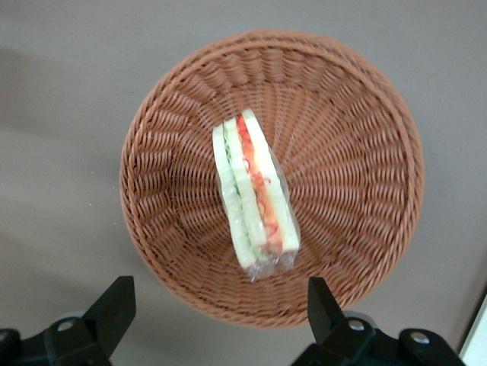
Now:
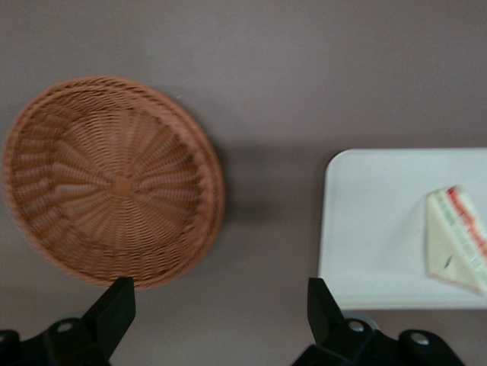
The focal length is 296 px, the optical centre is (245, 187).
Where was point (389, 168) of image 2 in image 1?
out of view
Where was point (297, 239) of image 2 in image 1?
[446, 305]
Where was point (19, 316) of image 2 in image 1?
[54, 318]
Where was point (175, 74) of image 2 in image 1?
[377, 65]
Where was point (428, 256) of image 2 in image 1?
out of view
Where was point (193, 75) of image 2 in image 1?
[399, 73]
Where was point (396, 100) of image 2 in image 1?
out of view
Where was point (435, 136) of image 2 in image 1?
out of view
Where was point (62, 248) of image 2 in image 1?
[162, 247]
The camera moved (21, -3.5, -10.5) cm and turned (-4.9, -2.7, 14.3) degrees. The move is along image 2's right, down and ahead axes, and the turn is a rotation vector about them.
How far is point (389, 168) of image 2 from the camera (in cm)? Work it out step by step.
Match in image 1: out of view, so can't triangulate
Estimated depth ~ 43.1 cm
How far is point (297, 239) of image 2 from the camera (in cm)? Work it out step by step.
Match in image 1: (446, 305)
Lens distortion: small
With the camera's turn undone = (446, 305) rotated by (4.9, 2.7, -14.3) degrees = (482, 225)
Parallax in x = 482 - 297 = 185 px
Pixels from centre = 482 - 245 = 237 px
Depth = (focal length * move right - pixels from centre * move ahead) / parallax = (296 * 21 - 237 * (-10.5)) / 185 = (6216 - (-2488.5)) / 185 = 8704.5 / 185 = 47.1 cm
